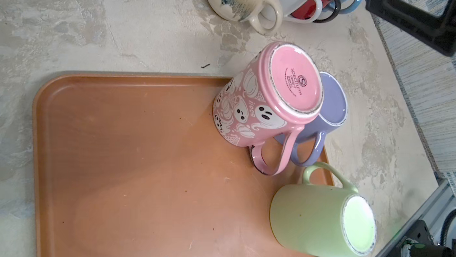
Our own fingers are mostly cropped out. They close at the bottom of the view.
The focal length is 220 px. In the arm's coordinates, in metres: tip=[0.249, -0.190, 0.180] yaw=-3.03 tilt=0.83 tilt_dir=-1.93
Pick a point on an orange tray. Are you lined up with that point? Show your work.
Orange tray: pixel (122, 175)
Going straight down, the gripper lands at: (161, 213)
Error right in the image ≈ -0.042 m
Error up in the image ≈ 0.038 m
Image right, in the arm's axes = (cos(yaw), sin(yaw)) = (cos(-3.03), sin(-3.03)) = (-0.994, -0.111)
Image up, in the arm's axes = (-sin(yaw), cos(yaw)) = (0.111, -0.994)
Move = error right × image right + error up × image up = -0.042 × (-0.994, -0.111) + 0.038 × (0.111, -0.994) = (0.046, -0.033) m
New position = tip + move = (0.249, -0.190) + (0.046, -0.033) = (0.295, -0.223) m
Length of the move = √(0.046² + (-0.033)²) = 0.057 m
Lined up (within 0.02 m)? 0.057 ≥ 0.02, so no
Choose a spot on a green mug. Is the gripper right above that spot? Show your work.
Green mug: pixel (312, 221)
Going straight down, the gripper lands at: (161, 213)
Error right in the image ≈ 0.154 m
Error up in the image ≈ -0.011 m
Image right, in the arm's axes = (cos(yaw), sin(yaw)) = (cos(-3.03), sin(-3.03)) = (-0.994, -0.111)
Image up, in the arm's axes = (-sin(yaw), cos(yaw)) = (0.111, -0.994)
Move = error right × image right + error up × image up = 0.154 × (-0.994, -0.111) + (-0.011) × (0.111, -0.994) = (-0.154, -0.006) m
New position = tip + move = (0.249, -0.190) + (-0.154, -0.006) = (0.095, -0.196) m
Length of the move = √((-0.154)² + (-0.006)²) = 0.154 m
Lined up (within 0.02 m)? 0.154 ≥ 0.02, so no
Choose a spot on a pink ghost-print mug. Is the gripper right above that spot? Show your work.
Pink ghost-print mug: pixel (262, 97)
Going straight down, the gripper lands at: (161, 213)
Error right in the image ≈ 0.068 m
Error up in the image ≈ 0.102 m
Image right, in the arm's axes = (cos(yaw), sin(yaw)) = (cos(-3.03), sin(-3.03)) = (-0.994, -0.111)
Image up, in the arm's axes = (-sin(yaw), cos(yaw)) = (0.111, -0.994)
Move = error right × image right + error up × image up = 0.068 × (-0.994, -0.111) + 0.102 × (0.111, -0.994) = (-0.056, -0.109) m
New position = tip + move = (0.249, -0.190) + (-0.056, -0.109) = (0.193, -0.299) m
Length of the move = √((-0.056)² + (-0.109)²) = 0.123 m
Lined up (within 0.02 m)? 0.123 ≥ 0.02, so no
